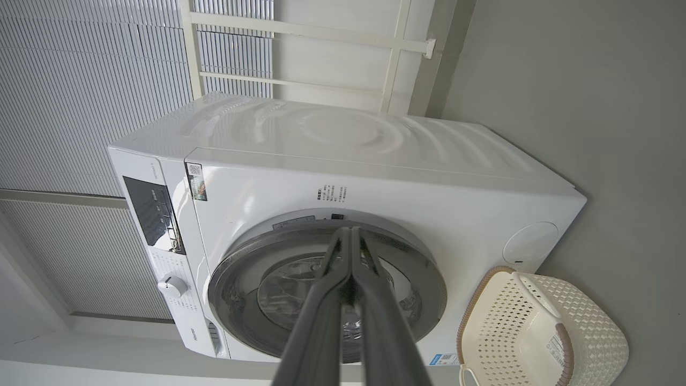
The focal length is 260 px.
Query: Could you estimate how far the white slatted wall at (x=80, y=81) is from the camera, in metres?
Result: Approximately 1.276 metres
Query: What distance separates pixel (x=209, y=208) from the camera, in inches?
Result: Approximately 17.8 inches
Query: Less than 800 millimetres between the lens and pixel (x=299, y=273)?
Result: Yep
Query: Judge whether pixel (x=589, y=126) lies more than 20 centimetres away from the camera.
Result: Yep
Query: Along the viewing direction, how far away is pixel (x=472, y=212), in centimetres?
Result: Approximately 47.3 centimetres
